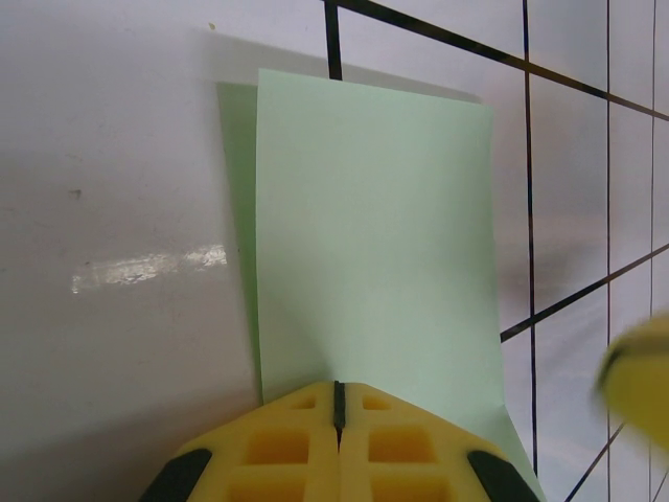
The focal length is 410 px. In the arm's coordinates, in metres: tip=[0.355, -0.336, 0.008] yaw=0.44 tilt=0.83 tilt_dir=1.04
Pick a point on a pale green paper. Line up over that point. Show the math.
Pale green paper: pixel (374, 250)
Where the gripper would land: (326, 398)
Offset right in the image ≈ 0.015 m
Offset up in the image ≈ 0.035 m
Image right, in the arm's axes = (cos(yaw), sin(yaw)) = (cos(0.44), sin(0.44)) = (0.905, 0.426)
Image up, in the arm's axes = (-sin(yaw), cos(yaw)) = (-0.426, 0.905)
Move = offset right × image right + offset up × image up = 0.015 × (0.905, 0.426) + 0.035 × (-0.426, 0.905) = (-0.001, 0.038) m
New position = tip + move = (0.355, -0.336) + (-0.001, 0.038) = (0.354, -0.298) m
Distance to move = √((-0.001)² + 0.038²) = 0.038 m
Lined up to begin with (within 0.02 m)? 0.038 ≥ 0.02, so no
